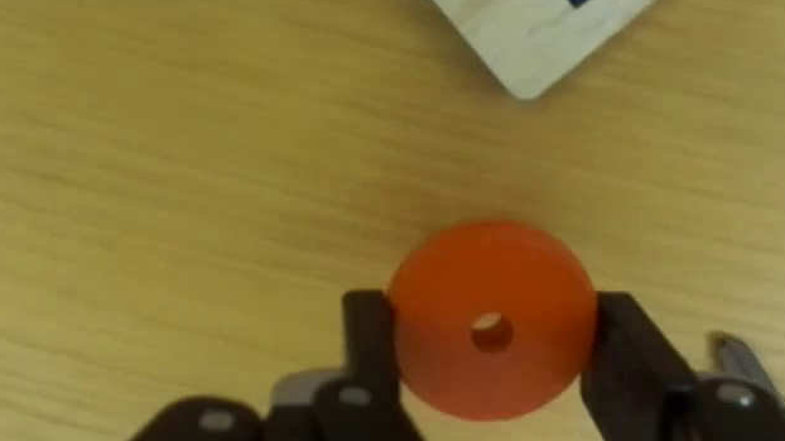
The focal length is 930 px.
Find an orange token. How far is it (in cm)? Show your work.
Pixel: (490, 291)
Endpoints: (482, 223), (509, 417)
Size in pixels = sqrt((509 - 482)**2 + (417 - 223)**2) = 196 px
Physical size ~ 3.4 cm
Distance = focal length * physical size / size in pixels = 930 * 3.4 / 196 = 16.1 cm
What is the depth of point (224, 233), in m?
0.190
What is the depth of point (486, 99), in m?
0.180
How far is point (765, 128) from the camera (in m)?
0.181
